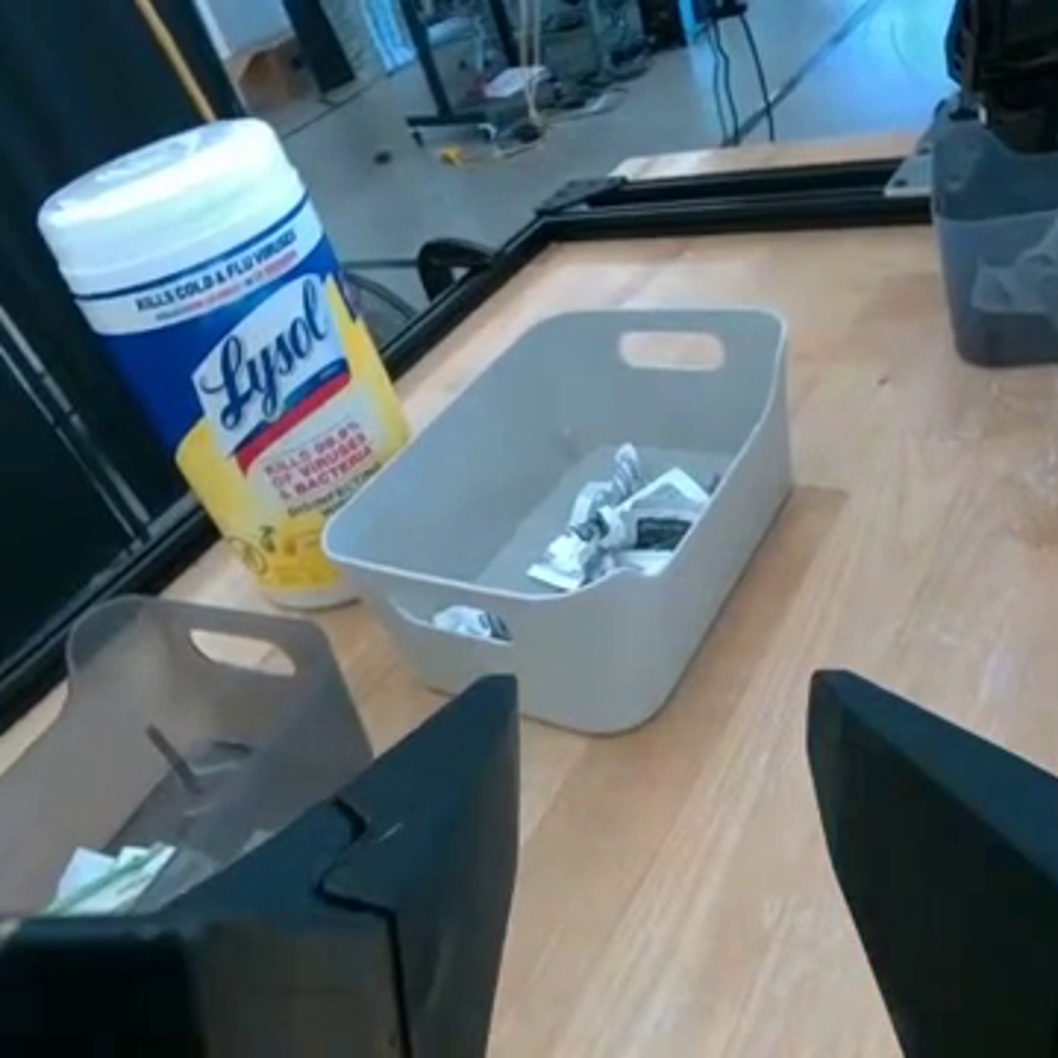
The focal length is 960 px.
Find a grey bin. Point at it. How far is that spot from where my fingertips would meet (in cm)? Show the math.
Where the fingertips would meet: at (657, 705), depth ≈ 11.0 cm
Grey bin: at (439, 533), depth ≈ 43.8 cm
Ahead = object depth - fingertip depth = 43.8 - 11.0 = 32.8 cm
Right of the fingertips ≈ -7.0 cm
Down from the fingertips ≈ -2.2 cm
Total distance = √(ahead² + right² + down²) = √(32.8² + (-7.0)² + (-2.2)²) = 33.6 cm
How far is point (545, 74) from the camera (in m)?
4.432
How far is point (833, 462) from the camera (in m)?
0.461
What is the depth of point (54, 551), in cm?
226.2
